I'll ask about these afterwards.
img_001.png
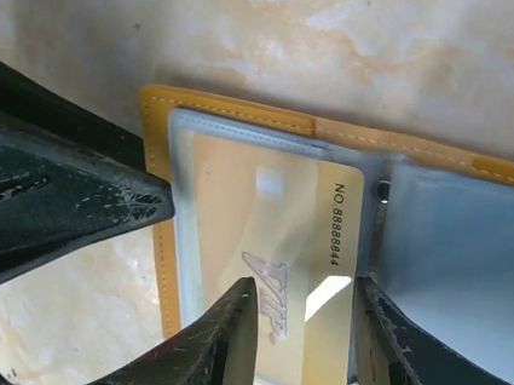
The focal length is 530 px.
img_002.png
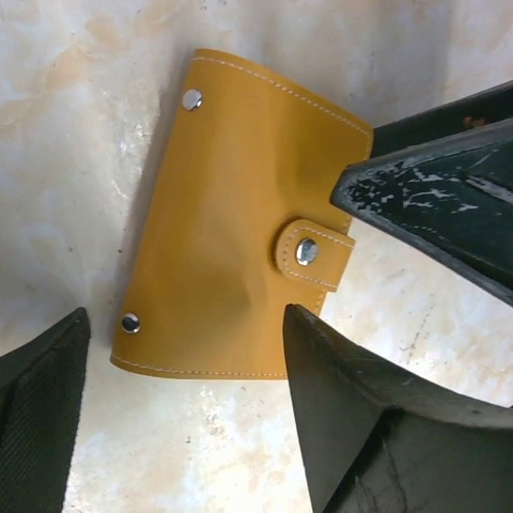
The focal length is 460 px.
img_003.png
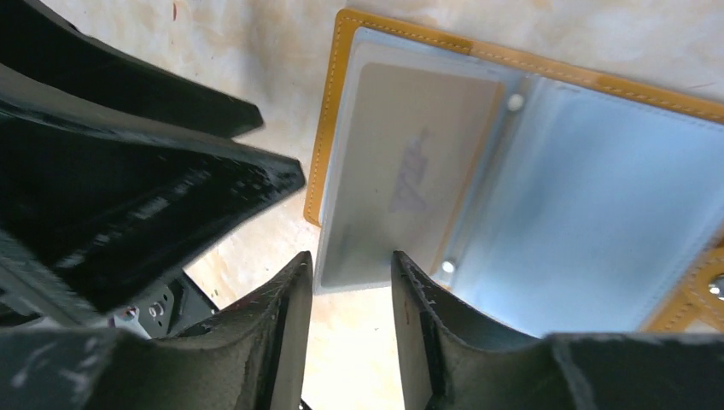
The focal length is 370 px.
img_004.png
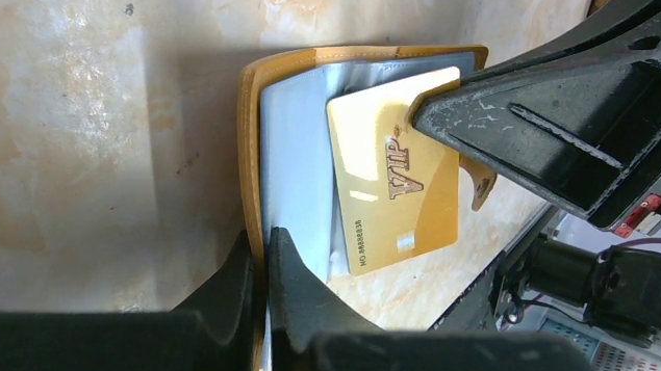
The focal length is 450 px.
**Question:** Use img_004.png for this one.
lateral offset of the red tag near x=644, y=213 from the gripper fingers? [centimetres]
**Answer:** right: 14.3

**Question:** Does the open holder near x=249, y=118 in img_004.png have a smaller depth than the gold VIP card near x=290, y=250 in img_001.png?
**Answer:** Yes.

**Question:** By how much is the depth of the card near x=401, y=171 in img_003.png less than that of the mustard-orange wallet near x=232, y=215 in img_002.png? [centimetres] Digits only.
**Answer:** 2.5

